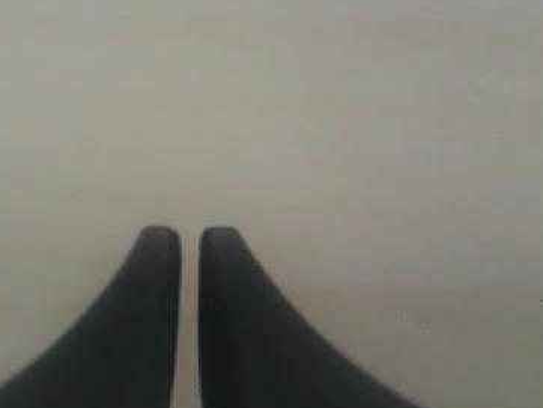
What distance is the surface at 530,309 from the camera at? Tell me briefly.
Roughly 15.1 in from the viewpoint.
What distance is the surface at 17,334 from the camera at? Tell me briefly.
Roughly 14.1 in from the viewpoint.
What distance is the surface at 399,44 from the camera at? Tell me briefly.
Roughly 23.7 in from the viewpoint.
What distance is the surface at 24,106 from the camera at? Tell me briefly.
Roughly 20.5 in from the viewpoint.
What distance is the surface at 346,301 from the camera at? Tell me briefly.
Roughly 15.0 in from the viewpoint.
